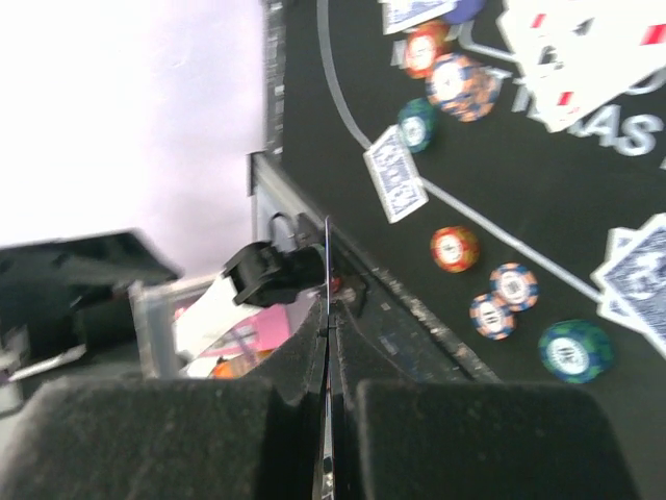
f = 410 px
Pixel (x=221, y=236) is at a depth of 887 mm.
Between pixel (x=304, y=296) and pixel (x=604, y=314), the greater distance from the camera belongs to pixel (x=304, y=296).
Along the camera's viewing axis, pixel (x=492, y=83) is 309 mm out.
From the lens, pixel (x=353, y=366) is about 85 mm away.
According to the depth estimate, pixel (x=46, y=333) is 311 mm from the camera.
